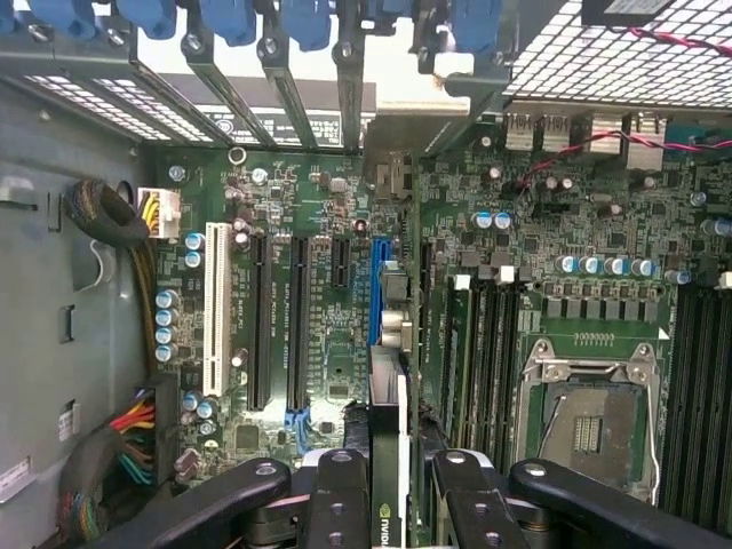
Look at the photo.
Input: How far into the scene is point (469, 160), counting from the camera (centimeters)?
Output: 23.0
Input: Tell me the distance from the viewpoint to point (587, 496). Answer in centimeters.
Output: 8.8
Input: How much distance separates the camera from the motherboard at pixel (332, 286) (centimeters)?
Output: 22.7
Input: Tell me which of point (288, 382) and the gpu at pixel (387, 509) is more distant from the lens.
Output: point (288, 382)
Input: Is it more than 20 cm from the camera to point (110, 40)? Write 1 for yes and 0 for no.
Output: 0
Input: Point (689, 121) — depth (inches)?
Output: 8.2
